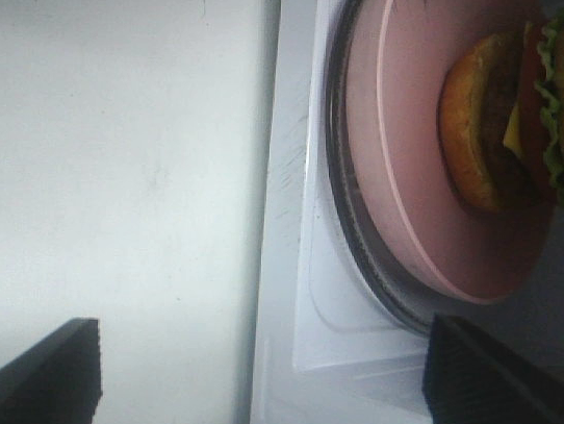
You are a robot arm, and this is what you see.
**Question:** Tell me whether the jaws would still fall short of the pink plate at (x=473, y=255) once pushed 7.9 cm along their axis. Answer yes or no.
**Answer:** yes

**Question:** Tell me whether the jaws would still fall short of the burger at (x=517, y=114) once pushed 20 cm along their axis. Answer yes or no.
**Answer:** no

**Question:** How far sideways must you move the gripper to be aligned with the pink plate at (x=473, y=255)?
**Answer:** About 12.6 cm to the right.

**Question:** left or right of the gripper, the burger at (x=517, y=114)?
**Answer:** Right, judging by the image.

